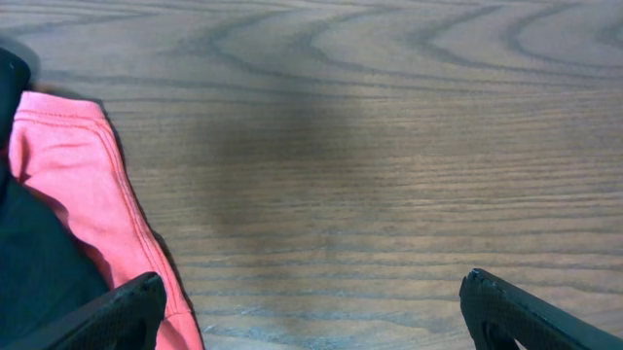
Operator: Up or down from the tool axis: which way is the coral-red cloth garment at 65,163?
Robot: down
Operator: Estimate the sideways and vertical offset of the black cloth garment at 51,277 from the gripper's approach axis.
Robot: left 6.6 in and down 2.9 in
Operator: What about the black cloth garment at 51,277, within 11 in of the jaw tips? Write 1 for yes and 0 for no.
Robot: 1
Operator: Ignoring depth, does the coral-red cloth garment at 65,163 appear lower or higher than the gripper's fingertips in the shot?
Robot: higher
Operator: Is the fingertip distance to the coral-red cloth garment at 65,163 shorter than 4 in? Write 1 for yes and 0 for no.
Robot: 0
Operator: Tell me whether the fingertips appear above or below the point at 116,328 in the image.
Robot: above
